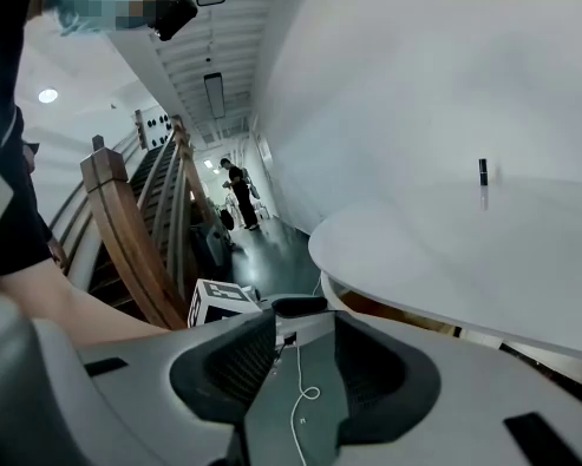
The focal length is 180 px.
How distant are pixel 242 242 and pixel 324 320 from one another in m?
3.138

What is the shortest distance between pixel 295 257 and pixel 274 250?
49.5cm

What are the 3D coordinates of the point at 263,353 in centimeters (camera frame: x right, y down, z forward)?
(-1.6, 7.0, 9.3)

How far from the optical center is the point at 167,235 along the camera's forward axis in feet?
3.789

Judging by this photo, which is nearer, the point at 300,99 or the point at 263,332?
the point at 263,332

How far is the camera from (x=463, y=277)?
0.474ft

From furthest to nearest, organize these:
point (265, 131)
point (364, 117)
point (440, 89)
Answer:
point (265, 131)
point (364, 117)
point (440, 89)

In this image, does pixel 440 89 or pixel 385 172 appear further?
pixel 385 172

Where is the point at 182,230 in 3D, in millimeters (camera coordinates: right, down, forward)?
(-1013, -13, 1531)

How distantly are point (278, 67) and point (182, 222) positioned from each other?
177.9cm

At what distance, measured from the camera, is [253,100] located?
96.16 inches

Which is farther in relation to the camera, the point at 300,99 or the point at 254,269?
the point at 254,269

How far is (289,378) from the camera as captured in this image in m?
0.791

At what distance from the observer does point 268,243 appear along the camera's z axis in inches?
108.37

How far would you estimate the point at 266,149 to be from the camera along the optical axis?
2.768 meters

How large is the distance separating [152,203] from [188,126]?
2.365 m

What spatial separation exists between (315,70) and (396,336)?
1393 millimetres

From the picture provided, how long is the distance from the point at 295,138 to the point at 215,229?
151.3cm

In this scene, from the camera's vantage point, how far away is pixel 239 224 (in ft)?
12.668

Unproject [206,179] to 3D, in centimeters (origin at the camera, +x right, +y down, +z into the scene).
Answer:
(-210.7, -128.5, 406.2)

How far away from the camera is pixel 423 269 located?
0.610 feet

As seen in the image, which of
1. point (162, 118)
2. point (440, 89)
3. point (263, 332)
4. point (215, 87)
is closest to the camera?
point (263, 332)

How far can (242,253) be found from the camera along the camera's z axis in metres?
2.768
